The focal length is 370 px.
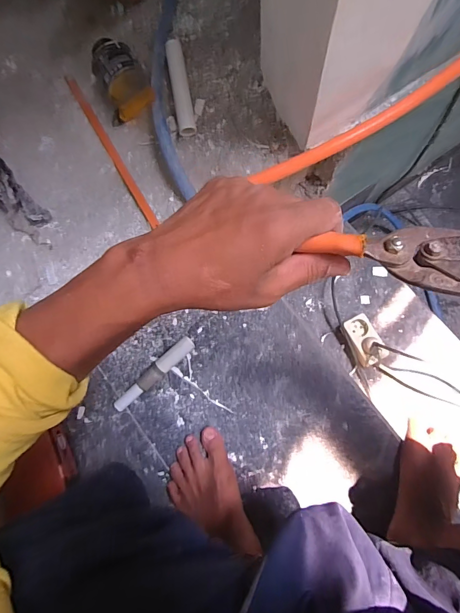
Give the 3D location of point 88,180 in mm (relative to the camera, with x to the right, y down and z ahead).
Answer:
(-211, -190, 551)

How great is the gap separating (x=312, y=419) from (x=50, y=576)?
1.487 ft

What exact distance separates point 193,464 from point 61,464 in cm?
19.6

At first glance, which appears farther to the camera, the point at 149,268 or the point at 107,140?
the point at 107,140

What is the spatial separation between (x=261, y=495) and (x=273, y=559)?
0.927ft

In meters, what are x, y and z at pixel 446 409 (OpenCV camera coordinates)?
(0.477, 0.224, 0.800)

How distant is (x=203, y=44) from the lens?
56.0 cm

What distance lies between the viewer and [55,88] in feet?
1.893

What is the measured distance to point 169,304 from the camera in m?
0.227

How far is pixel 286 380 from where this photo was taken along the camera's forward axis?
632 mm

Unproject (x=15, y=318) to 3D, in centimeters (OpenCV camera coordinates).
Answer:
(-12.9, 0.6, 23.0)

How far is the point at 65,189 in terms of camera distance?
54.9 centimetres

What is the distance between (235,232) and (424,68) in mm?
490

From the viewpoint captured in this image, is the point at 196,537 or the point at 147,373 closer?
the point at 196,537

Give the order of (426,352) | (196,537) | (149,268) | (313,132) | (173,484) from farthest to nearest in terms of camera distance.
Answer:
1. (426,352)
2. (173,484)
3. (313,132)
4. (196,537)
5. (149,268)

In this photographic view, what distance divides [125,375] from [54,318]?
0.447 meters

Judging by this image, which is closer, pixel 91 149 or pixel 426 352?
pixel 91 149

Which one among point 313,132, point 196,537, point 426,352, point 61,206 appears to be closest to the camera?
point 196,537

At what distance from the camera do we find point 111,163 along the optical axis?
55.3 cm

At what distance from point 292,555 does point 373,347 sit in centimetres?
49.0

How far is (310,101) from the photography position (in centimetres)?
42.3

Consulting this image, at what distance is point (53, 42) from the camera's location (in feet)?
1.916

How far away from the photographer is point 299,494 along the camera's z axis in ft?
1.993
